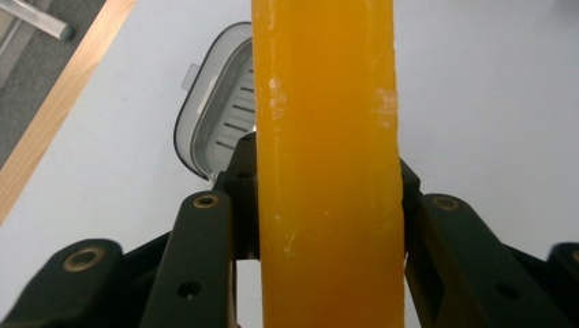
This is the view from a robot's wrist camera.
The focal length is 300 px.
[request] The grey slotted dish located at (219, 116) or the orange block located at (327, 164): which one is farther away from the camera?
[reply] the grey slotted dish
